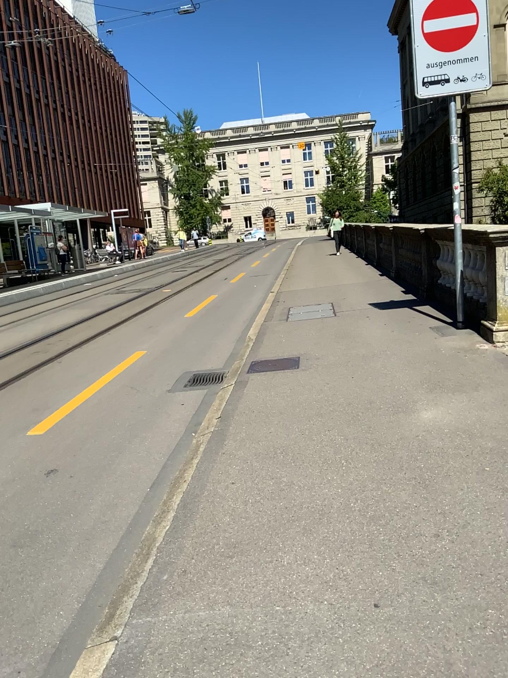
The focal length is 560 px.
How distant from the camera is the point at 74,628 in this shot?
219cm

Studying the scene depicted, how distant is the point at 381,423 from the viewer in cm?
369

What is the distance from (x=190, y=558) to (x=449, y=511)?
1.18m

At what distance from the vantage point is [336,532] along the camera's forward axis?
8.22 feet

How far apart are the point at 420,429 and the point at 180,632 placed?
2.05 meters

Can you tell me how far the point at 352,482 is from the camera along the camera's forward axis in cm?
294

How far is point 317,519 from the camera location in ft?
8.65

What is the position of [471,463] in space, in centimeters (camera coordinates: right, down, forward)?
(115, 67, 300)

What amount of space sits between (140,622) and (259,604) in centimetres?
45

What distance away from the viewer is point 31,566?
270cm

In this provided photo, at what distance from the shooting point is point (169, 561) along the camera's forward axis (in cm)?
249

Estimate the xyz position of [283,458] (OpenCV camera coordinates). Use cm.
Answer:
(17, 72, 337)

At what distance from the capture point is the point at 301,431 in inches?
148

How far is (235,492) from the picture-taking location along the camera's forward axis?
3025 millimetres

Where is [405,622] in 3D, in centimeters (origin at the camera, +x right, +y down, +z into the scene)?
(51, 97, 191)
